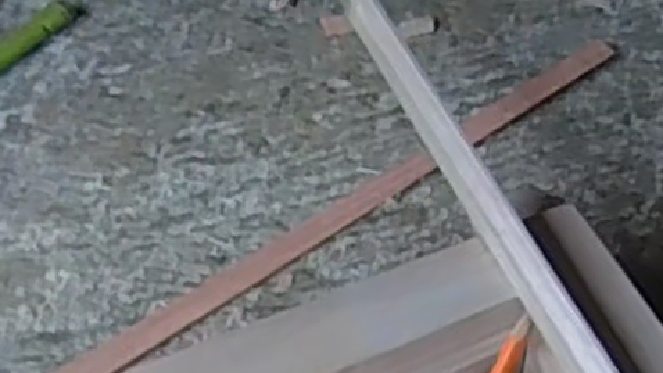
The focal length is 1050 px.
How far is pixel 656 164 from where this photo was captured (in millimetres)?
700

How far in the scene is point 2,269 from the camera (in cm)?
68.5

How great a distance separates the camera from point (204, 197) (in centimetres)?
71.2

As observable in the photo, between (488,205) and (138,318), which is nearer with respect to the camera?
(488,205)

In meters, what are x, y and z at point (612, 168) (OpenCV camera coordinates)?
(0.192, -0.012, 0.700)

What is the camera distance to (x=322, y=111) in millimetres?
756

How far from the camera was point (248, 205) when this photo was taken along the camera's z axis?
703mm

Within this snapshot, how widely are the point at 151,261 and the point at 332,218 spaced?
11.7cm

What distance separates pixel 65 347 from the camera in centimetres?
64.3

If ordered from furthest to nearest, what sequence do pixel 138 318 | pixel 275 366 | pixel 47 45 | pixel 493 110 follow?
1. pixel 47 45
2. pixel 493 110
3. pixel 138 318
4. pixel 275 366

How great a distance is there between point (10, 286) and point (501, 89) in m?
0.357

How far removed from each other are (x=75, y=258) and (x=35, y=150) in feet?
0.355

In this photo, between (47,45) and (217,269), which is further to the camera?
(47,45)

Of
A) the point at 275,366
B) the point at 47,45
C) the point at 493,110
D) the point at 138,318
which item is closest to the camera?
the point at 275,366

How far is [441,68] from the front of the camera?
774 millimetres

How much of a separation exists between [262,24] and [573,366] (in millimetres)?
441

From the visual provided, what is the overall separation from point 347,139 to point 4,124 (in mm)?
246

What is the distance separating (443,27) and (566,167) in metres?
0.166

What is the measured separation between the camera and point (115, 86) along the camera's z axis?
792 millimetres

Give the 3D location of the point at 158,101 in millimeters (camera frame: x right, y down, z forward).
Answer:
(-125, -62, 777)

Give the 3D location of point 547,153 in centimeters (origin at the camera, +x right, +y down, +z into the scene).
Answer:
(14.9, -2.3, 71.3)

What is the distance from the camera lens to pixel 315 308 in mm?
509

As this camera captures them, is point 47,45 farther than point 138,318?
Yes
